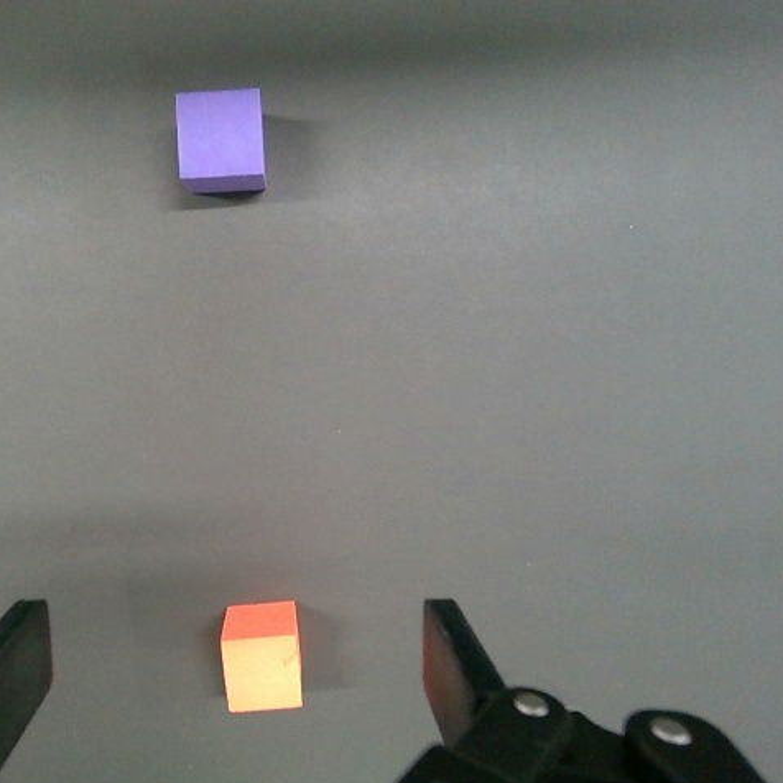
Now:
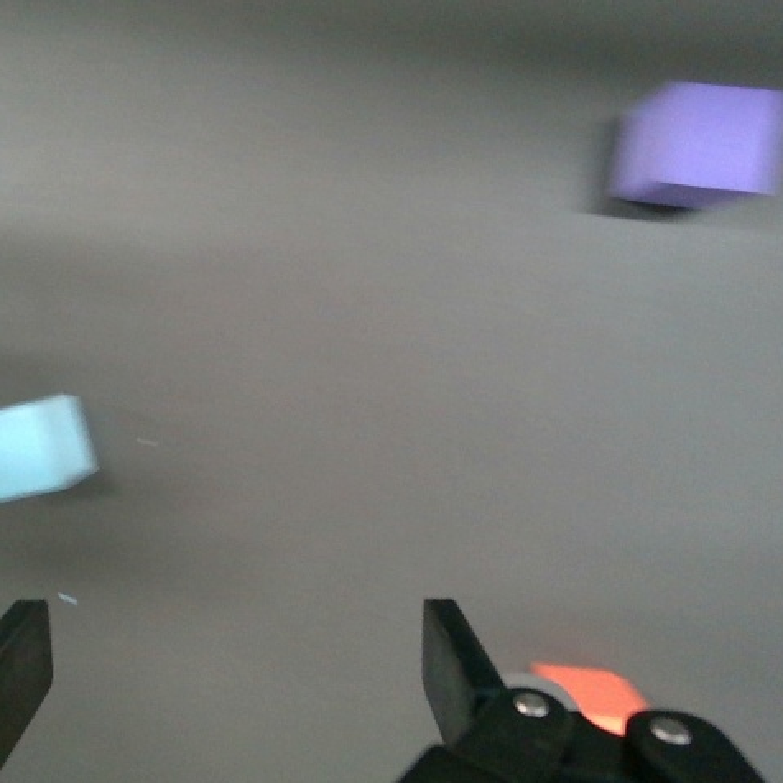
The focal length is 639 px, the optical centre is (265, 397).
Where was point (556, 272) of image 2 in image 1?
[158, 264]
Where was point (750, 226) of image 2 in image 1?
[308, 196]
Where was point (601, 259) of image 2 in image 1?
[192, 246]
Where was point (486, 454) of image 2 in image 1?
[138, 431]
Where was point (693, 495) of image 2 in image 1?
[320, 435]
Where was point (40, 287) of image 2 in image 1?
out of view
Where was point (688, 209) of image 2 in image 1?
[253, 191]
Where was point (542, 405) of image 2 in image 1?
[174, 380]
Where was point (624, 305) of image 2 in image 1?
[221, 282]
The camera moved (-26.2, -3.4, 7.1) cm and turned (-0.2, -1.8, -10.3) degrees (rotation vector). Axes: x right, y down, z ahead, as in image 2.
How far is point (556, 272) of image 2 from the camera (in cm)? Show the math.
Match in image 1: (158, 264)
Lens distortion: small
With the camera's turn undone = (158, 264) rotated by (0.2, 1.8, 10.3) degrees = (204, 247)
Parallax in x = 204 − 556 = -352 px
Pixels from centre = 204 − 265 = -61 px
Depth = (focal length × move right − pixels from centre × move ahead) ÷ parallax = (639 × (-26.2) − (-61) × 7.1) ÷ (-352) = (-16741.8 − (-433.1)) ÷ (-352) = -16308.7 ÷ (-352) = 46.3 cm
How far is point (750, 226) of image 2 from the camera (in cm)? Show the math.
Match in image 1: (308, 196)
Lens distortion: small
With the camera's turn undone = (308, 196) rotated by (0.2, 1.8, 10.3) degrees = (364, 206)
Parallax in x = 364 − 750 = -386 px
Pixels from centre = 364 − 265 = 99 px
Depth = (focal length × move right − pixels from centre × move ahead) ÷ parallax = (639 × (-26.2) − 99 × 7.1) ÷ (-386) = (-16741.8 − 702.9) ÷ (-386) = -17444.7 ÷ (-386) = 45.2 cm
